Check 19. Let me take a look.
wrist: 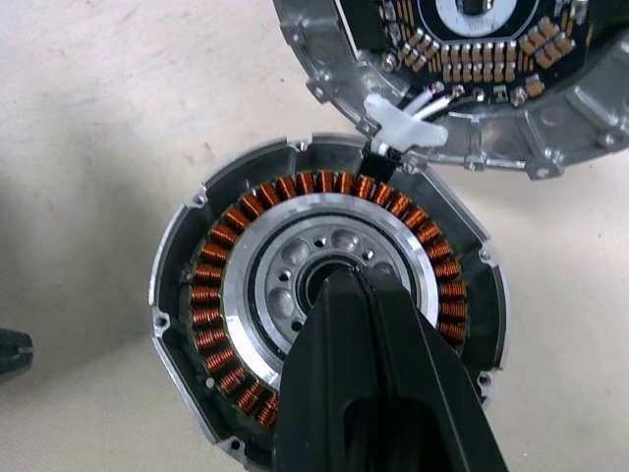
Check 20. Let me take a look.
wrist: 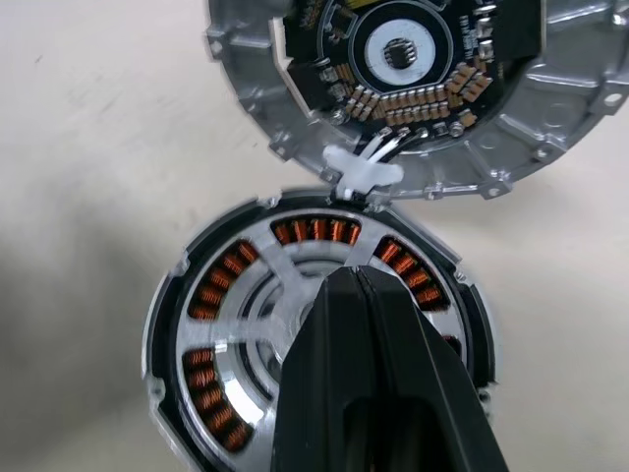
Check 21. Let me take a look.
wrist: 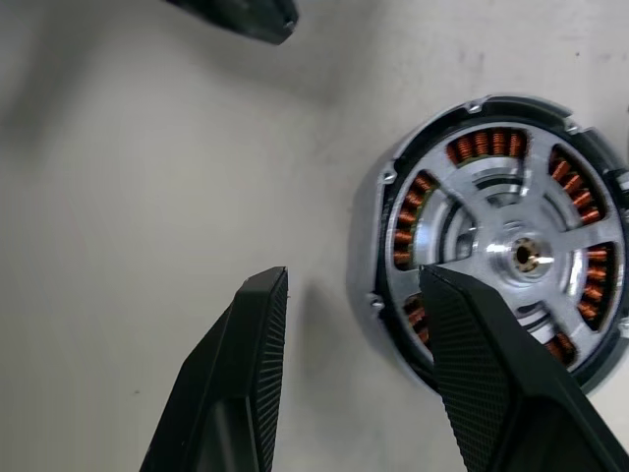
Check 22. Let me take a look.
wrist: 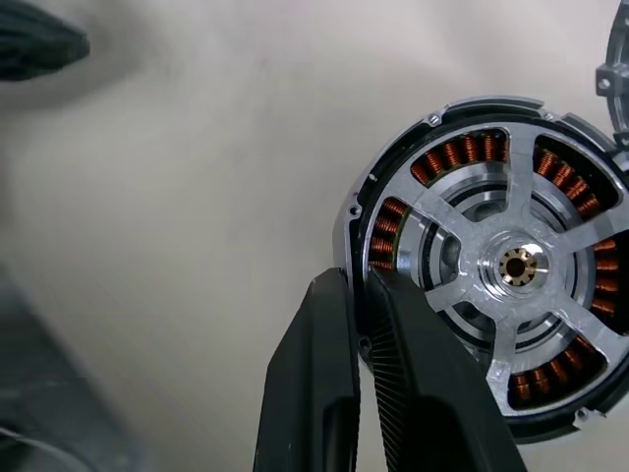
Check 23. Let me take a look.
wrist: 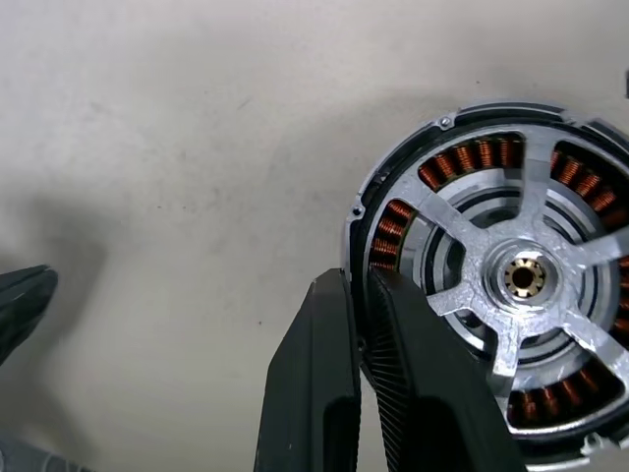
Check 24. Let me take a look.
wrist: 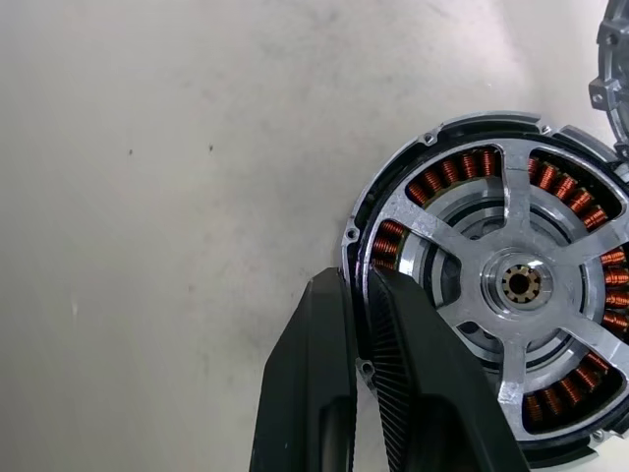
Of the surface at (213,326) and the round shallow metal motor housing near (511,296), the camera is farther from the surface at (213,326).
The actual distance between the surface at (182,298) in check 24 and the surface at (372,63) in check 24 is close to 4.1 inches.
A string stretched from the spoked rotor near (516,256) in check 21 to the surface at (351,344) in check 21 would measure 2.4 inches.
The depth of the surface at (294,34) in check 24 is 5.2 inches.
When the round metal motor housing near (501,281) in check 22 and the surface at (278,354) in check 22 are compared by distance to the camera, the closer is the surface at (278,354) in check 22.
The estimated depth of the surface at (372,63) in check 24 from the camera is 5.4 inches.
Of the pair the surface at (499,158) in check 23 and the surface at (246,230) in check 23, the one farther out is the surface at (246,230) in check 23.
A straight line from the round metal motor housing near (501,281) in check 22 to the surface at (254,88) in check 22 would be 5.7 inches long.
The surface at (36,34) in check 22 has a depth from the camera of 5.9 inches.
